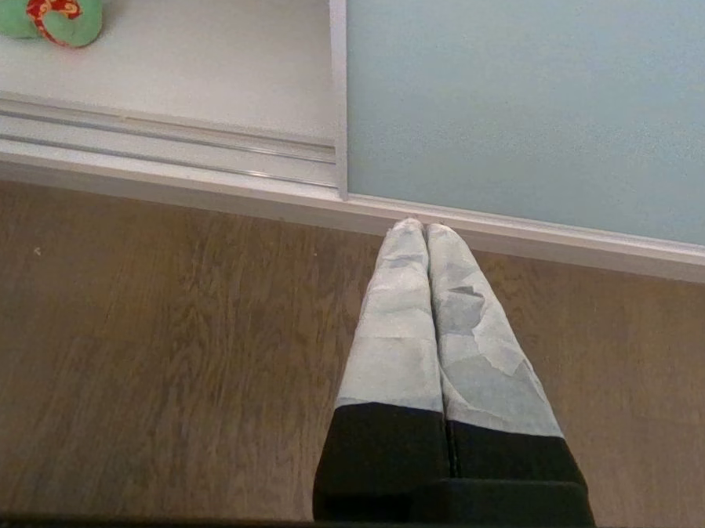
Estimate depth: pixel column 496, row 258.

73.8 cm

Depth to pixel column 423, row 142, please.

56.8 cm

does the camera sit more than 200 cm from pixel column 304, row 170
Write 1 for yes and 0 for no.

0

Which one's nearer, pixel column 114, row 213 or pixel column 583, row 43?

pixel column 583, row 43

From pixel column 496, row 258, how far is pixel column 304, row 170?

30.6 cm

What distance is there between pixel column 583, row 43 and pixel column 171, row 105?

57.0 cm

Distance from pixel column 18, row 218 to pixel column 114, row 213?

13.6 cm

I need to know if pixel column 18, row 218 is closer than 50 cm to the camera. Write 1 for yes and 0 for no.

0

